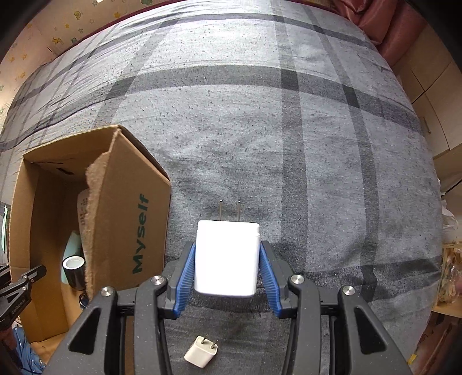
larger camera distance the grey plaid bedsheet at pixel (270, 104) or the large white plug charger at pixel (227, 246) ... grey plaid bedsheet
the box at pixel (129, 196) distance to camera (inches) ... 5
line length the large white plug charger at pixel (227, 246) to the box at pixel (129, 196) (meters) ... 0.08
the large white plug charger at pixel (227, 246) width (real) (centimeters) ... 4
